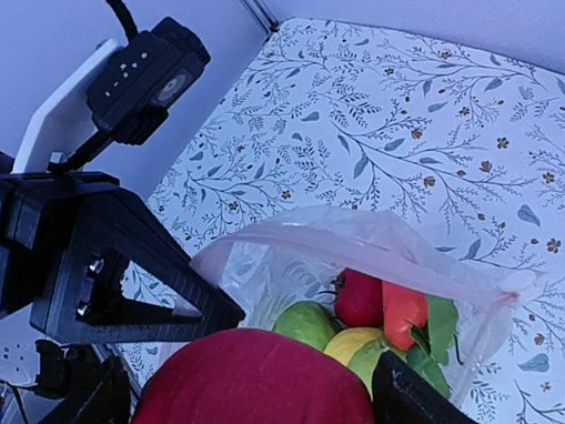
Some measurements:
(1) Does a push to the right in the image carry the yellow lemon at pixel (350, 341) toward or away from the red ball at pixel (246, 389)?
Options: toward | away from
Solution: away from
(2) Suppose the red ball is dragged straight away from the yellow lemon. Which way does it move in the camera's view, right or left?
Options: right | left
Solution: left
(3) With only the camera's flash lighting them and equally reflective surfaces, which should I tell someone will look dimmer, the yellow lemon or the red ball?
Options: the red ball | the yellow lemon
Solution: the yellow lemon
